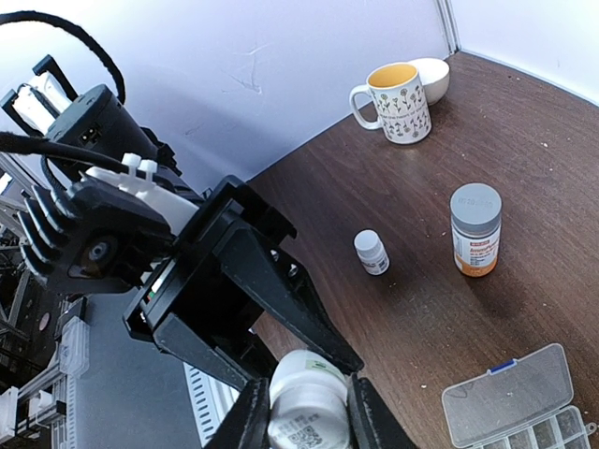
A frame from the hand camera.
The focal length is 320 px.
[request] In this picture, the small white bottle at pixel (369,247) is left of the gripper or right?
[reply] right
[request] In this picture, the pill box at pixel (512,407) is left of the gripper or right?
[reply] right
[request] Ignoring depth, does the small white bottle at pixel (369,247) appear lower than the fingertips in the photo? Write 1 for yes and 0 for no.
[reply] 0
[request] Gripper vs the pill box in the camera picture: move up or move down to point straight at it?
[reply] down
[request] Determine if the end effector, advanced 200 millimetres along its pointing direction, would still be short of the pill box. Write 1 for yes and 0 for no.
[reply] 0
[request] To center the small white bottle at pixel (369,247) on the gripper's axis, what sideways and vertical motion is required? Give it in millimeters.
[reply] right 72 millimetres / down 84 millimetres
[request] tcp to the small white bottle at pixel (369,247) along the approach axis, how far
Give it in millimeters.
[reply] approx. 256 millimetres
